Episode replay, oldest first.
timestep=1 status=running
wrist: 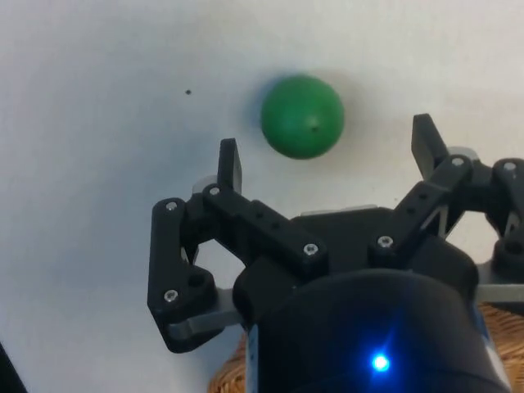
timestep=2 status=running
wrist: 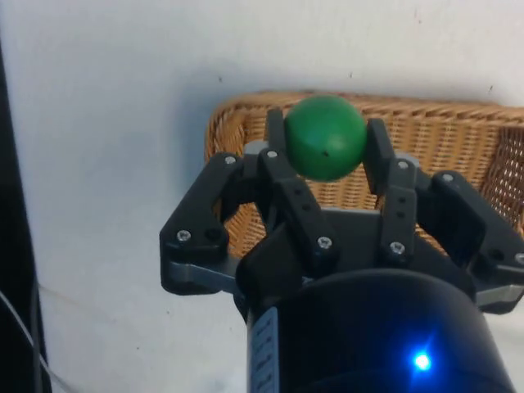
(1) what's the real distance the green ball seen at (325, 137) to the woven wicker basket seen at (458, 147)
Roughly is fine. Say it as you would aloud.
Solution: Thirty-one centimetres
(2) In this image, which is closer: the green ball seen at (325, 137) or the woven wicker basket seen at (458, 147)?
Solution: The green ball
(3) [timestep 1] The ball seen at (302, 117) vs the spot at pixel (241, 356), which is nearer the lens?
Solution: The ball seen at (302, 117)
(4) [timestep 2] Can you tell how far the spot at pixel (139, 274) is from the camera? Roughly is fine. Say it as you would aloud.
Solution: Fifty-nine centimetres
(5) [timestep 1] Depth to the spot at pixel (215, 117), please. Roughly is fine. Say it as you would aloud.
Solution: Twenty-eight centimetres
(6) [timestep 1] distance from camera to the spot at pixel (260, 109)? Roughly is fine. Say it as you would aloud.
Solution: Twenty-eight centimetres
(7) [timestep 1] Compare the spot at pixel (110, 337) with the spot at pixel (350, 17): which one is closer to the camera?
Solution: The spot at pixel (350, 17)
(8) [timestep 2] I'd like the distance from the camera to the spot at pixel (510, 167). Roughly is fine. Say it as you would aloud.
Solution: Forty-six centimetres
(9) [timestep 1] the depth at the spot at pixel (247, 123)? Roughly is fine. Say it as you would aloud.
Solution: Twenty-nine centimetres
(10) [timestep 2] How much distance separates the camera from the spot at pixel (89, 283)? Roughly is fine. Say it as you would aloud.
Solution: Fifty-nine centimetres
